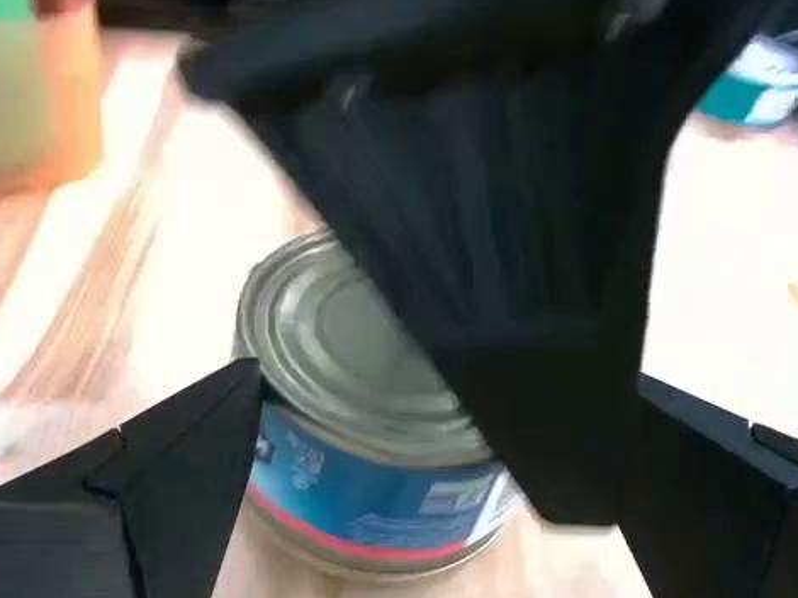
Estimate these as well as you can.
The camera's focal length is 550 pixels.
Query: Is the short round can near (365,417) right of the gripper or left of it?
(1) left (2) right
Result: 1
